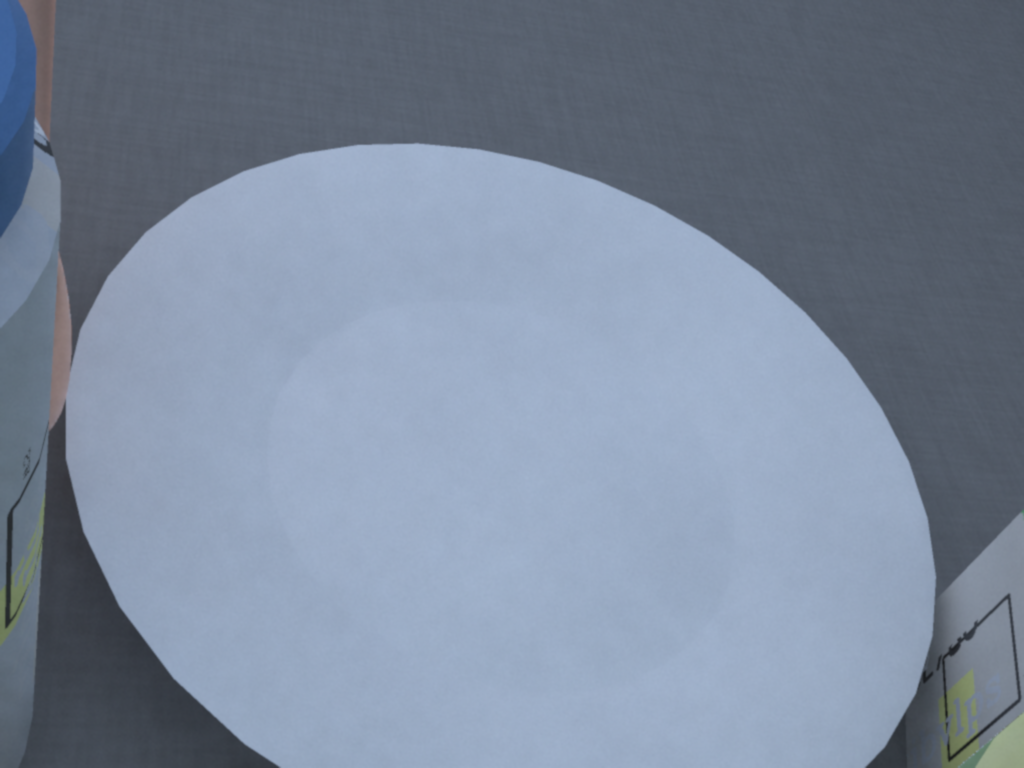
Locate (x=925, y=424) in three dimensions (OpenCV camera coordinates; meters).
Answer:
(0.117, 0.011, 0.364)

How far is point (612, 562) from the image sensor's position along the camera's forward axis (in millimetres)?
293

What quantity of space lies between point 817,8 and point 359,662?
36.8cm

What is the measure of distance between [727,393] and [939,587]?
0.07 metres

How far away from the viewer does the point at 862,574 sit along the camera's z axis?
0.30 meters

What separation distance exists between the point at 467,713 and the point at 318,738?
3.5 centimetres

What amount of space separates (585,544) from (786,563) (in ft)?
0.16

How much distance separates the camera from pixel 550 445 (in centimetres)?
31.1

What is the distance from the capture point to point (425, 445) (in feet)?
0.98

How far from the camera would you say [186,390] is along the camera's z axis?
0.918ft

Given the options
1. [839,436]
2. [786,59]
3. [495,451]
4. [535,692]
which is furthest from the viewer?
[786,59]

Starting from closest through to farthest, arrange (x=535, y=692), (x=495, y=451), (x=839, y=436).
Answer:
(x=535, y=692) < (x=495, y=451) < (x=839, y=436)

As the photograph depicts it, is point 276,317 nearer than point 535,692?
No

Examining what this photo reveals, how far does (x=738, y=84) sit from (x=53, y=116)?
23.6 cm

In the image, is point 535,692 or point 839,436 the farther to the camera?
point 839,436

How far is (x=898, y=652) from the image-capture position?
279mm

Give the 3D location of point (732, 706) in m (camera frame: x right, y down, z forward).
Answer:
(0.046, 0.067, 0.268)

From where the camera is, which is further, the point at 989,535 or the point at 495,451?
the point at 989,535

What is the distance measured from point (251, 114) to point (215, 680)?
19.2 centimetres

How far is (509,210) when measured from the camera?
0.35m

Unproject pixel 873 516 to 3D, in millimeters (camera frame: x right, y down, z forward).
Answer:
(87, 32, 309)

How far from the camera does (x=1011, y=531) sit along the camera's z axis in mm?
274

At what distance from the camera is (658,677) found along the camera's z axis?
275mm
